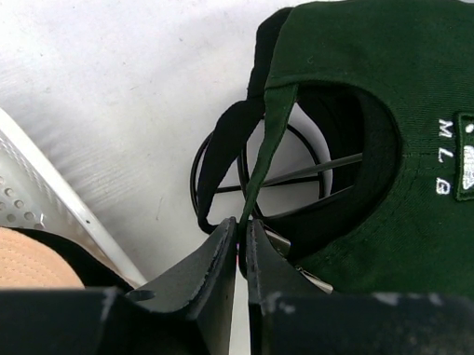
With respect to the gripper, is the beige hat at <0, 257> located on the left or on the right?
a) left b) right

a

If the hand keeps moving straight where it points, how far until the fingertips are level with the beige hat at <0, 257>?

1.2 centimetres

Estimate the distance between the fingertips and the green hat at <440, 211>.
a) 49.7 centimetres b) 26.8 centimetres c) 7.8 centimetres d) 14.5 centimetres

c

